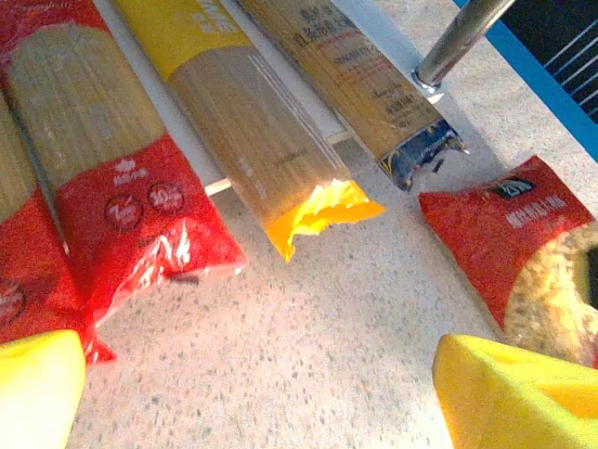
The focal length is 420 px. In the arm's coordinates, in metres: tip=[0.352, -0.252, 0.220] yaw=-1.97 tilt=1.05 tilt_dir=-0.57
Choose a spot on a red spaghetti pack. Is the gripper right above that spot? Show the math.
Red spaghetti pack: pixel (517, 231)
Going straight down, the gripper lands at: (163, 422)
Offset right in the image ≈ 0.271 m
Offset up in the image ≈ 0.148 m
Image right, in the arm's axes = (cos(yaw), sin(yaw)) = (cos(-1.97), sin(-1.97)) = (-0.389, -0.921)
Image up, in the arm's axes = (-sin(yaw), cos(yaw)) = (0.921, -0.389)
Move = offset right · image right + offset up · image up = 0.271 · (-0.389, -0.921) + 0.148 · (0.921, -0.389) = (0.031, -0.307) m
Goal = tip + move = (0.352, -0.252) + (0.031, -0.307) = (0.383, -0.559) m
Length of the move = √(0.031² + (-0.307)²) = 0.309 m
Lined up (within 0.02 m)? 0.309 ≥ 0.02, so no
